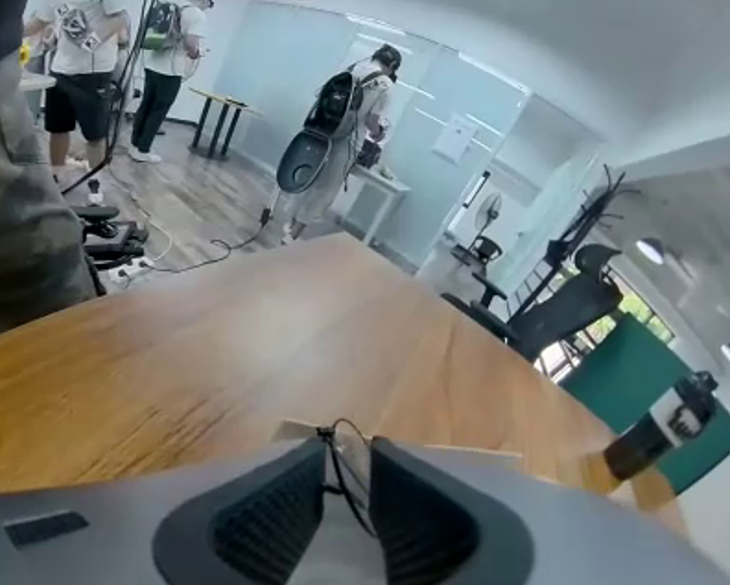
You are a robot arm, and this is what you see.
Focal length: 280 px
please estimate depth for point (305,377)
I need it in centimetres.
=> about 21.5 centimetres
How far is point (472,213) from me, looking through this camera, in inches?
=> about 165.9 inches
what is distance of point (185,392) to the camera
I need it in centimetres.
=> about 15.0 centimetres
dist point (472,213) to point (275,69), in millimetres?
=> about 3496 millimetres
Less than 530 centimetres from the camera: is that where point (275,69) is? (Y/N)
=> Y
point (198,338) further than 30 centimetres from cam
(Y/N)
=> N
